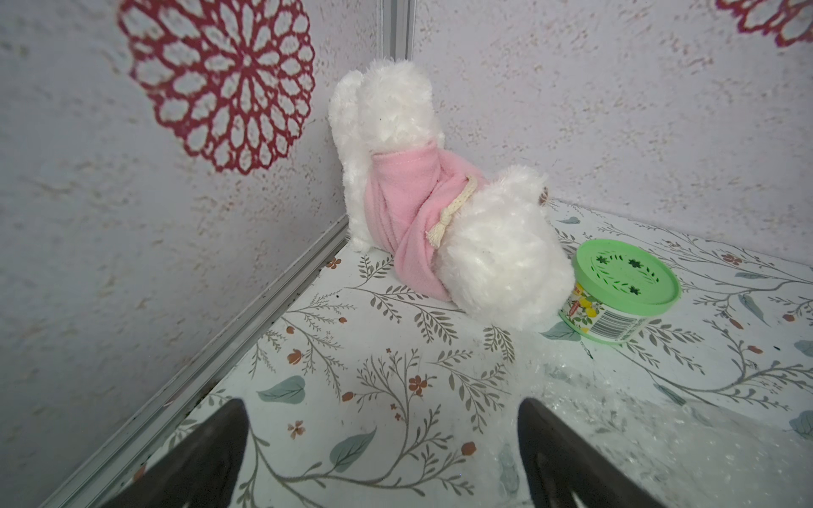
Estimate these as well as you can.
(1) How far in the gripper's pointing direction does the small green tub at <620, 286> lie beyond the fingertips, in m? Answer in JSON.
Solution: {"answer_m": 0.107}
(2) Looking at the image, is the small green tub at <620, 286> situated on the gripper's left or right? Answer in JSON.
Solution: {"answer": "right"}
